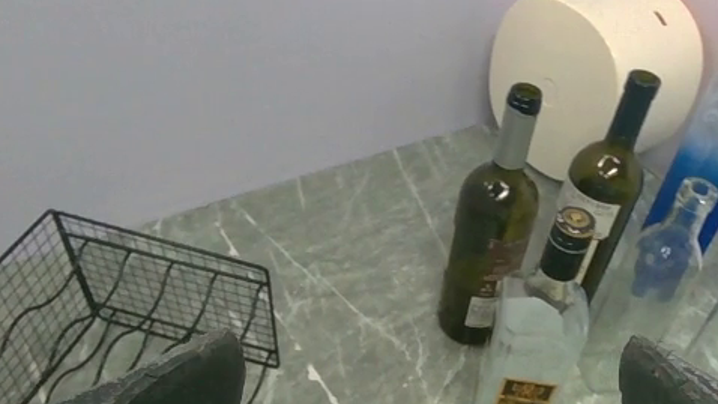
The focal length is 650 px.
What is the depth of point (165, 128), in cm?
70.6
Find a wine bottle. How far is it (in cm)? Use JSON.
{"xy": [600, 191], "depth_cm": 62.0}
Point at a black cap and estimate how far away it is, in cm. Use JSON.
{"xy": [524, 93], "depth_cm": 51.8}
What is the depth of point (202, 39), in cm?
67.0
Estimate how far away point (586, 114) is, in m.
0.806
